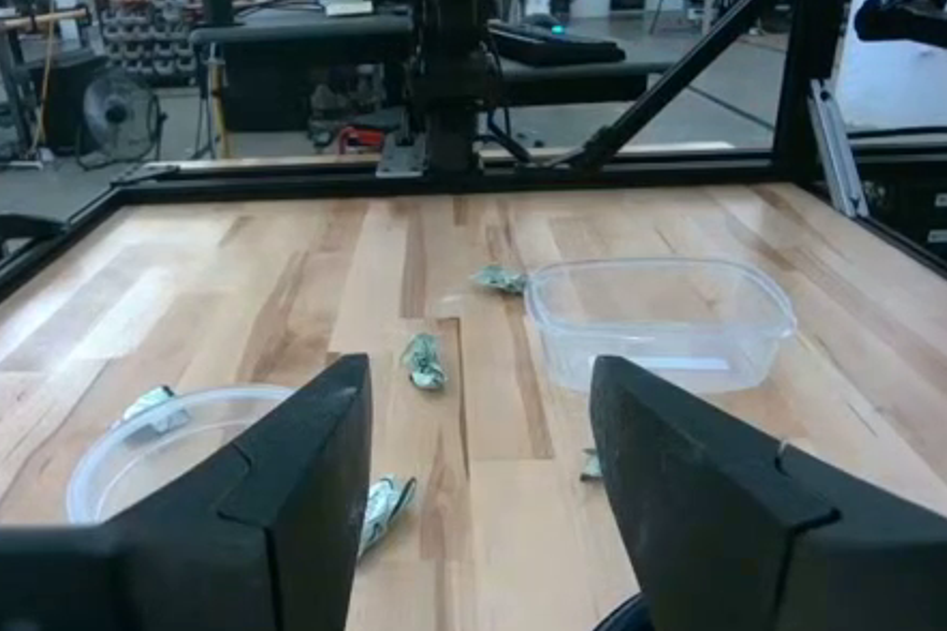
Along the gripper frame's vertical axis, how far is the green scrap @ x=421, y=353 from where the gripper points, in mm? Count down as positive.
141
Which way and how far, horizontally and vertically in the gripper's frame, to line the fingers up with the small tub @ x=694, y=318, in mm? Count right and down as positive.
171, 138
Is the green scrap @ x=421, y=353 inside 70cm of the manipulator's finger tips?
Yes.
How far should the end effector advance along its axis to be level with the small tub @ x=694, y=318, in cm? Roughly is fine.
33
